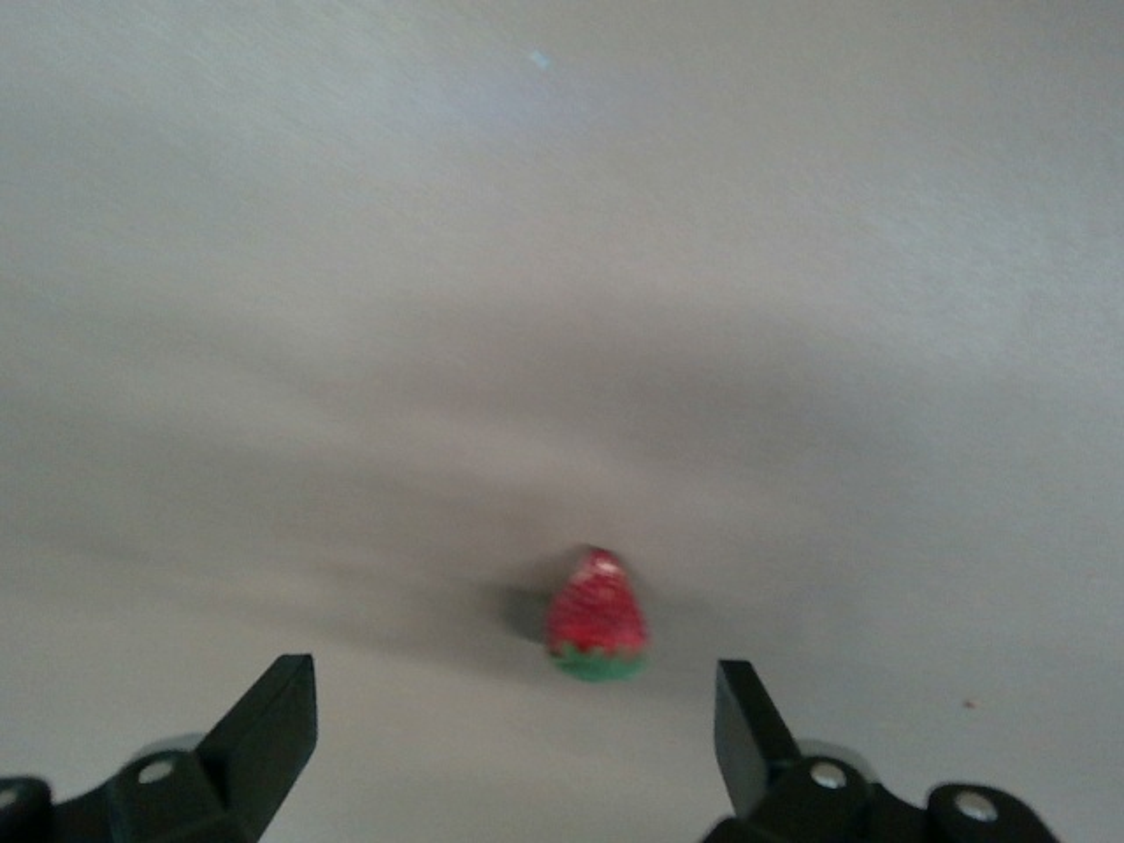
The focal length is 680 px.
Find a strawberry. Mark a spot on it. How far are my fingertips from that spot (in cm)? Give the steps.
Where the fingertips would meet: pixel (521, 671), depth ≈ 16.4 cm
Strawberry: pixel (594, 622), depth ≈ 19.8 cm
Forward = object depth - fingertip depth = 19.8 - 16.4 = 3.4 cm
Right of the fingertips ≈ 1.9 cm
Down from the fingertips ≈ -0.2 cm
Distance = √(forward² + right² + down²) = √(3.4² + 1.9² + (-0.2)²) = 3.9 cm
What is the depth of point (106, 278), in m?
0.18
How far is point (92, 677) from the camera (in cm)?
22.2
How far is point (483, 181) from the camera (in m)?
0.18
